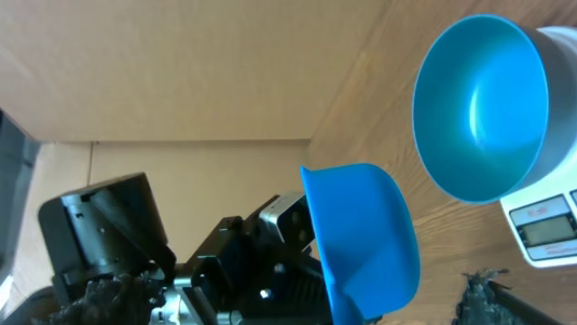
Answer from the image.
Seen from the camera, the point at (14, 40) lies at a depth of 58.5 centimeters.
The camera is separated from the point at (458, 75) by 36.7 centimeters.
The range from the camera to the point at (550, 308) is 34.3 centimeters.
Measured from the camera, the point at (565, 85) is 24.2 centimeters away.
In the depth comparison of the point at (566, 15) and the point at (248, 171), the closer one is the point at (566, 15).
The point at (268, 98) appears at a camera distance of 82.9 centimeters.
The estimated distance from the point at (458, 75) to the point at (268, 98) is 52.0 centimeters.
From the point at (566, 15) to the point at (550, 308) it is 29.1 centimeters.
